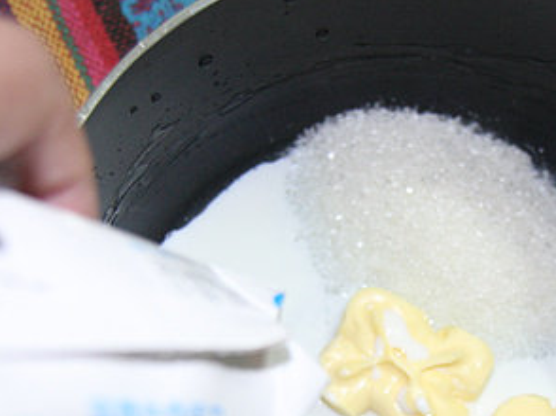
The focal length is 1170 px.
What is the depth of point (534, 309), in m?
0.291
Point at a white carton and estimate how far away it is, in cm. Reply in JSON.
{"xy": [63, 356], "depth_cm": 15.9}
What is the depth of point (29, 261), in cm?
16.3
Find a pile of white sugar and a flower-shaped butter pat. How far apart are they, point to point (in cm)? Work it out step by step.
Pile of white sugar: pixel (451, 227), depth: about 29.6 cm
Flower-shaped butter pat: pixel (403, 371), depth: about 27.4 cm
Difference in the image plane: about 3.7 cm
Depth difference = 29.6 - 27.4 = 2.2 cm
Distance = sqrt(difference in the image plane^2 + depth difference^2) = sqrt(3.7^2 + 2.2^2) = 4.3 cm
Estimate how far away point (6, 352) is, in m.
0.154
